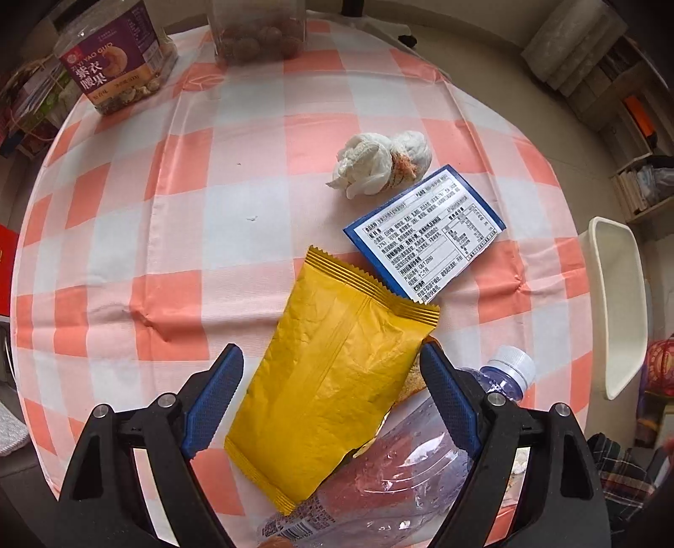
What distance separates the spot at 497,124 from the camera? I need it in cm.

18.7 centimetres

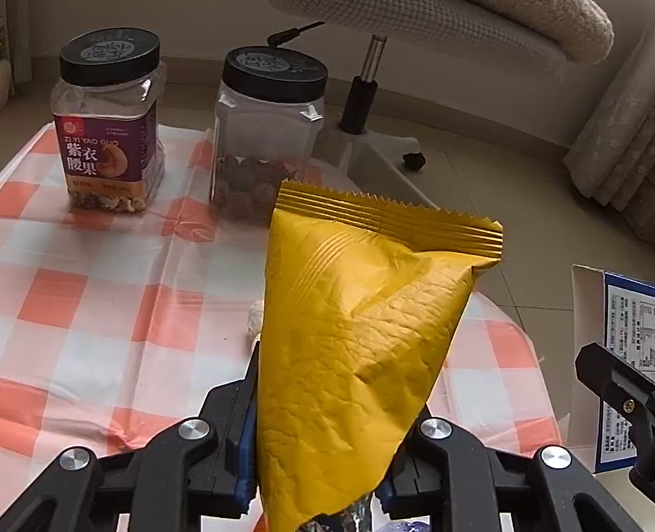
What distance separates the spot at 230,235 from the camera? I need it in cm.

38.0 centimetres

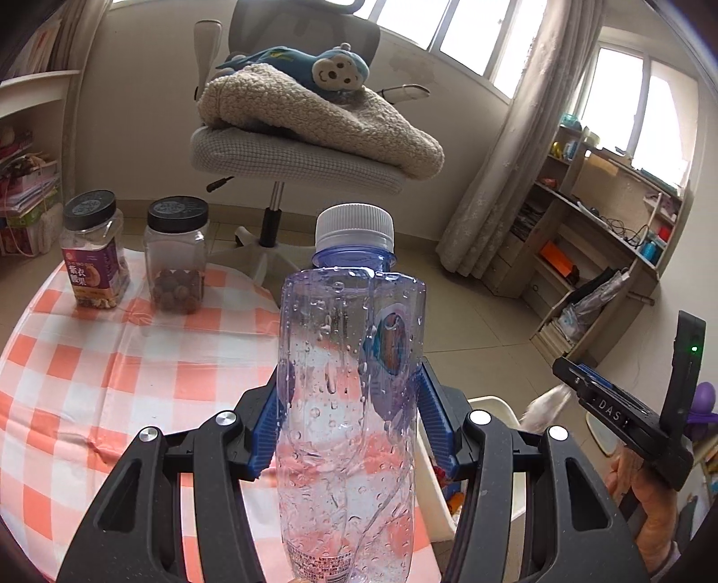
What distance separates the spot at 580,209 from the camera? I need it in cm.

92.0 centimetres

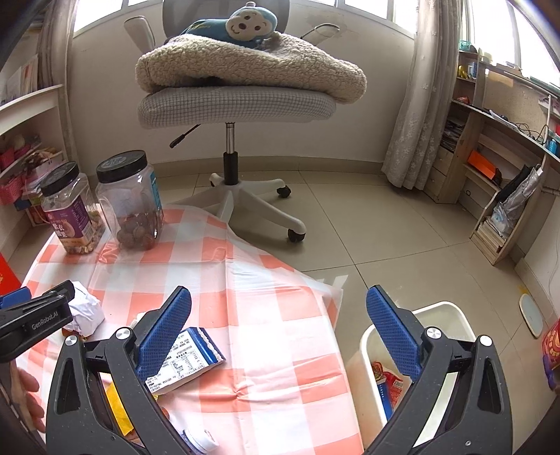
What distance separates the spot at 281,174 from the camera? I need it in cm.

121.8 centimetres

